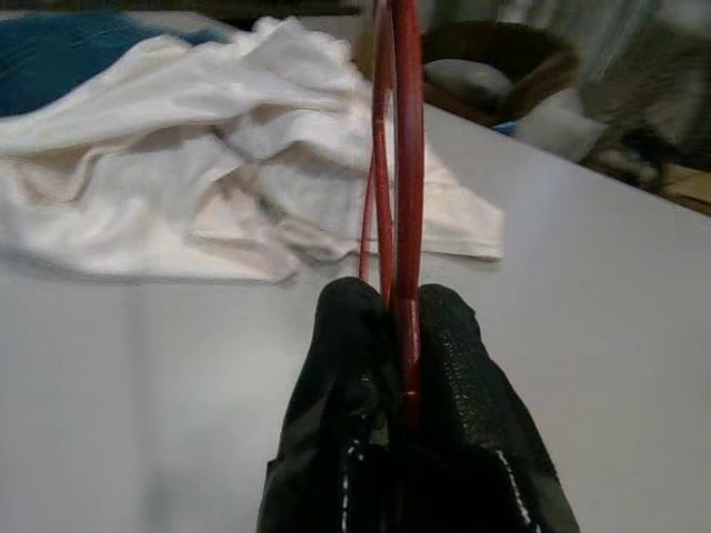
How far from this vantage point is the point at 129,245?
10.91 inches

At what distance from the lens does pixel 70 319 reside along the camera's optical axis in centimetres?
23.9

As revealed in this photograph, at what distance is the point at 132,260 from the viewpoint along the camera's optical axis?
0.273 meters

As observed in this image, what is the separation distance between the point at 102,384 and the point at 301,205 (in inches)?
6.83

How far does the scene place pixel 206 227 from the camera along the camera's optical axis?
0.302 m

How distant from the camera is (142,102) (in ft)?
0.986

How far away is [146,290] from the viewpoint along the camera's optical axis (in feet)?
0.872

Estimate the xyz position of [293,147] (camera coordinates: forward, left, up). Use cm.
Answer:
(32.1, 4.4, 8.2)

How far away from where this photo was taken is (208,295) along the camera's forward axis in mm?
274

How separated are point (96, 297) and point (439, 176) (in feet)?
0.925

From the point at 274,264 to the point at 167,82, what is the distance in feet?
0.483

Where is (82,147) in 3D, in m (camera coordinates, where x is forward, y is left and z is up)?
(0.292, 0.178, 0.075)

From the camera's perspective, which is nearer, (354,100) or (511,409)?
(511,409)

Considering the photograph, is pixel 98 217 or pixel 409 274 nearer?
pixel 409 274

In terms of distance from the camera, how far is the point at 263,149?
32.3 cm

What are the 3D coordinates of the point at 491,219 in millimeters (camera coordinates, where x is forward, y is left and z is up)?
(388, -117, 37)

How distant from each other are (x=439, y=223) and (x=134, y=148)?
0.756 feet

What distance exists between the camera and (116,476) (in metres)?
0.184

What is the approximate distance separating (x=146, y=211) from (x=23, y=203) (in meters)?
0.066

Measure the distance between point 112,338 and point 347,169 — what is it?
18.7 centimetres

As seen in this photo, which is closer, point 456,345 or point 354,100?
point 456,345
